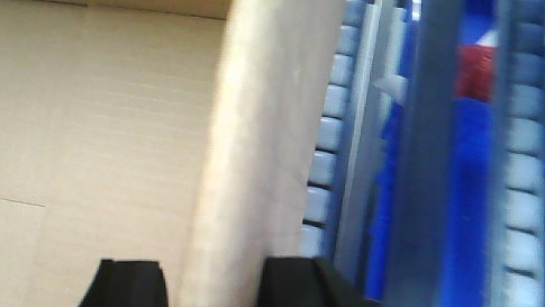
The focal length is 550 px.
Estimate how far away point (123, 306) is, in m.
0.096
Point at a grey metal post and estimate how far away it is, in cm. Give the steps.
Position in the image: (430, 117)
Endpoints: (404, 108), (453, 112)
Span in the image = √((453 - 404)² + (112 - 108)²) = 49 px
True span ≈ 3.6 cm
Depth = focal length × true span / span in the image = 550 × 3.6 / 49 = 40.4 cm
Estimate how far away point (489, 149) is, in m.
0.471
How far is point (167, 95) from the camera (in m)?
0.331
